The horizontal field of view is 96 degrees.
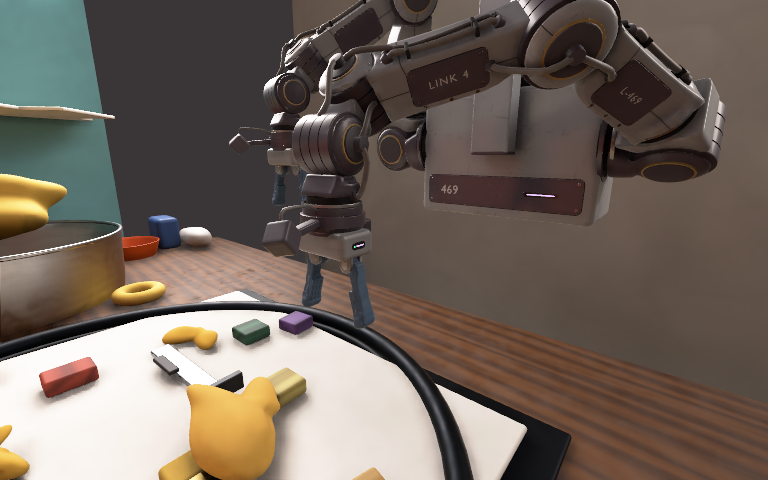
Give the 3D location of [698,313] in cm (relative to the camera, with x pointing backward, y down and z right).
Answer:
(-121.7, 25.8, 110.5)

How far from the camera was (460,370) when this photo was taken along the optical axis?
68.1 cm

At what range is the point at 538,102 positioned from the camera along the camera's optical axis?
1.716ft

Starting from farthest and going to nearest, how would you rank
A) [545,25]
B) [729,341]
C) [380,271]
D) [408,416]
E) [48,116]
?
[380,271] → [48,116] → [729,341] → [408,416] → [545,25]

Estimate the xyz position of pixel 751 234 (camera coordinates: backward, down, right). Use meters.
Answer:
(-1.100, -0.017, 1.167)

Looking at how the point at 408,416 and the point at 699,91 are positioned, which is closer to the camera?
the point at 699,91

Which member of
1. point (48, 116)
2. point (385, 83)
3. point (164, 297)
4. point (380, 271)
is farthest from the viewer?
point (380, 271)

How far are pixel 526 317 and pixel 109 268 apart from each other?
1.61 m

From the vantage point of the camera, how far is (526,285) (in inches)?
62.51

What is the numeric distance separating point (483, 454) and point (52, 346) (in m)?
0.84

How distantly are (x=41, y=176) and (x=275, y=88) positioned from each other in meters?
1.43

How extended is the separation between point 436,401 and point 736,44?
4.586 ft

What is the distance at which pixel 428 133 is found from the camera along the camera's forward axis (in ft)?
2.14

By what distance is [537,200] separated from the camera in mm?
547

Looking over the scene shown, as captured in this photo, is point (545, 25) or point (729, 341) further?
point (729, 341)

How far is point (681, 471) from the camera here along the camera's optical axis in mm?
463

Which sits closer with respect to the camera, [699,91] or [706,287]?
[699,91]

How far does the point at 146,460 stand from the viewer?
440 mm

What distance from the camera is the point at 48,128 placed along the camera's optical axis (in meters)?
1.36

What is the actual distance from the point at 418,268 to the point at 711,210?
123.5 cm

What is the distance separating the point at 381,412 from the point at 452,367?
0.711ft

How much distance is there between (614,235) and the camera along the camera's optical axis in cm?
133.6

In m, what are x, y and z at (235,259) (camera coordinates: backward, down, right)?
(-1.413, 0.080, -0.606)
